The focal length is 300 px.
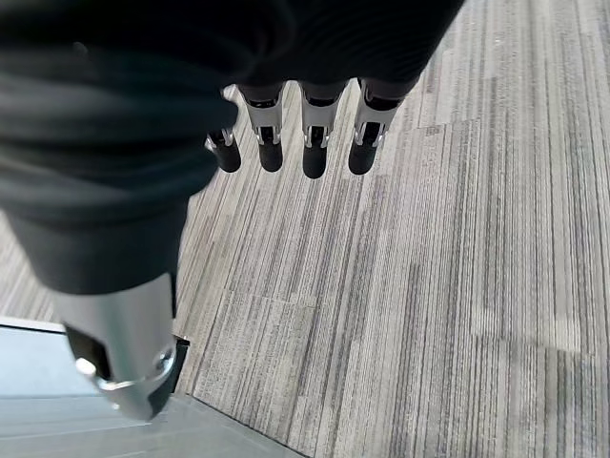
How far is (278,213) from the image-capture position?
783 millimetres

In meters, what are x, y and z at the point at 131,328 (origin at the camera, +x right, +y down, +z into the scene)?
(-0.035, 0.019, 0.067)

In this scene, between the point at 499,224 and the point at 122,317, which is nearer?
the point at 122,317

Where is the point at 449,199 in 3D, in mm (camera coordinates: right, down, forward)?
(305, -80, 575)

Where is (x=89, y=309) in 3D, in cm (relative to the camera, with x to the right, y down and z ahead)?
(-4.0, 1.4, 6.0)

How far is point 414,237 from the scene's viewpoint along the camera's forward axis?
585mm

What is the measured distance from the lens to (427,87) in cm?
68.0

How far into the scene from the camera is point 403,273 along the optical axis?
57.0 centimetres

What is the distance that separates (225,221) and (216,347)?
34.6 cm

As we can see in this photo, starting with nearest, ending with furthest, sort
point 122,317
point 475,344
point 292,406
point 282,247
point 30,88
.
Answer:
point 30,88
point 122,317
point 475,344
point 292,406
point 282,247

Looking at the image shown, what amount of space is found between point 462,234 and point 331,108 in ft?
1.657

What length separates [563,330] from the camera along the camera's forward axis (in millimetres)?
433

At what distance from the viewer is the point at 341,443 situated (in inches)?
20.64

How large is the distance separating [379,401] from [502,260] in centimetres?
31.5

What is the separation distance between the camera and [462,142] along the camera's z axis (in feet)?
1.970

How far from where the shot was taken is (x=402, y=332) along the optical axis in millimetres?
535

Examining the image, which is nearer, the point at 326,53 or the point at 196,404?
the point at 326,53

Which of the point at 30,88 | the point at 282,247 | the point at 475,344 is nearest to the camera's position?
the point at 30,88

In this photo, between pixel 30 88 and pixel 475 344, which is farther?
pixel 475 344

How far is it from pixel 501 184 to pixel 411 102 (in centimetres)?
28.2

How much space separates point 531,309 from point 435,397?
0.202m

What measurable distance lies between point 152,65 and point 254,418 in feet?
2.290

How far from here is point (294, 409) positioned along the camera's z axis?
0.585 metres
